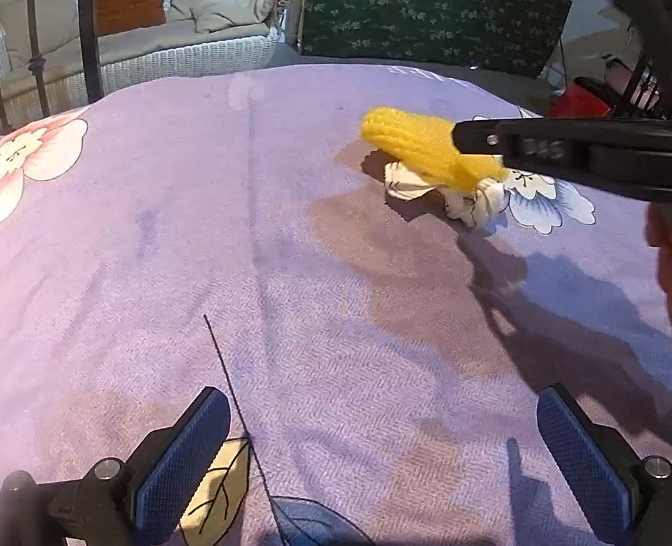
- At what distance from the camera does point 274,82 appear? In inches, please. Tell me briefly.
- Looks like 13 in.
- How far away from the viewer does point 235,209 sit? In inches, please. Tell me briefly.
- 9 in or so.
- What's the depth of the cloth @ 133,298 in this frame? In inches, please. Tell me briefly.
- The camera is 7 in from the cloth @ 133,298.
- Checking: how far is point 301,20 from my camera right now? In inches, please. Tell me briefly.
- Close to 71 in.
- Not the pixel distance, the real one: how far is the cloth @ 133,298 from point 369,525? In inches, please. Tell me briefly.
- Around 6 in, point to point.
- How far off is point 79,112 from point 235,209? In inches, please. Tell me briefly.
- It comes to 8 in.
- is point 188,320 nearer to camera compared to point 369,525
(yes/no)
- No.
